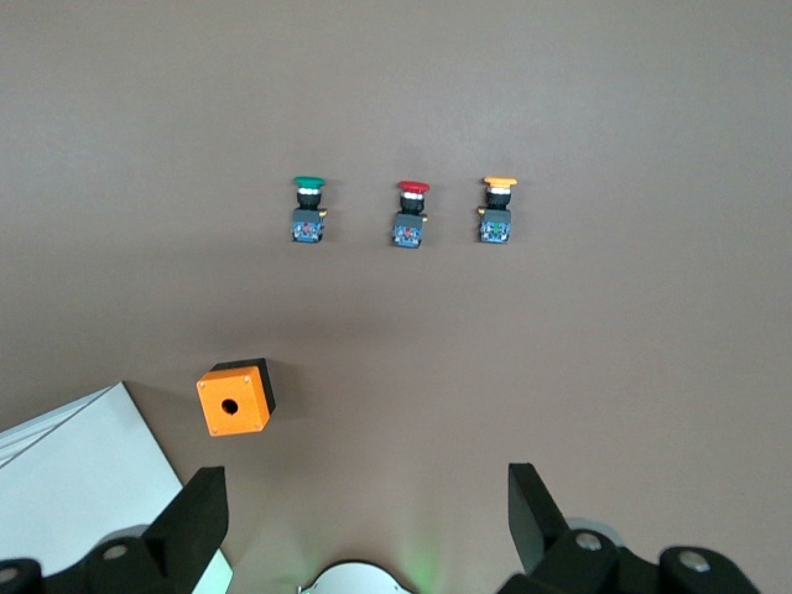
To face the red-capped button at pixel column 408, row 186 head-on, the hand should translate 2.7 centimeters right and 14.5 centimeters up.
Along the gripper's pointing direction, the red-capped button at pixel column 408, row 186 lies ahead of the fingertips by 42.1 centimeters.
